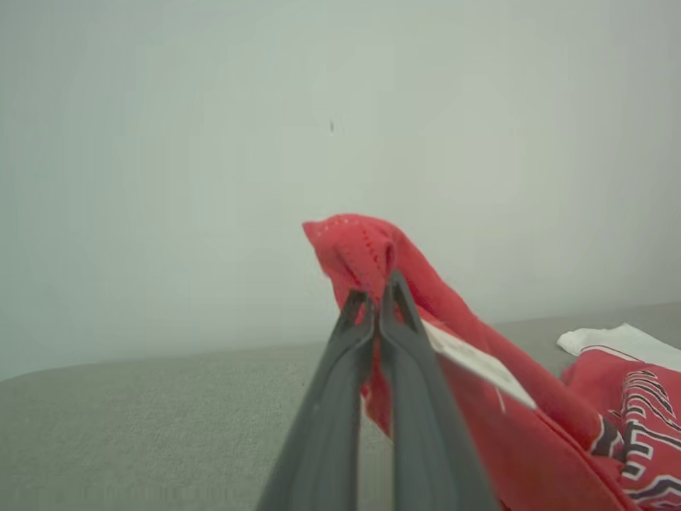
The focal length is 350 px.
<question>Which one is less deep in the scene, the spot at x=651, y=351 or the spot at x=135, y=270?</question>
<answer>The spot at x=651, y=351.</answer>
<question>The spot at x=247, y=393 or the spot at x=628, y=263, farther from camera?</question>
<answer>The spot at x=628, y=263.</answer>
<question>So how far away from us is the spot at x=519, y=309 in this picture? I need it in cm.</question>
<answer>61.5 cm.</answer>
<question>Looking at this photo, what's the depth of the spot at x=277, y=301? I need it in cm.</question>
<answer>56.7 cm.</answer>
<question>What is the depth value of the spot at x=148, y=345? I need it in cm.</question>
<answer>56.5 cm.</answer>
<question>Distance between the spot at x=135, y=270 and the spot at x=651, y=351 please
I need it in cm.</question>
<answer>69.2 cm.</answer>
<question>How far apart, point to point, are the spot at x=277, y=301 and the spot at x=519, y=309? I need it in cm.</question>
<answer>44.4 cm.</answer>
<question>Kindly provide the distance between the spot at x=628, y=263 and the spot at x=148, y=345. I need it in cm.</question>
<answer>88.7 cm.</answer>
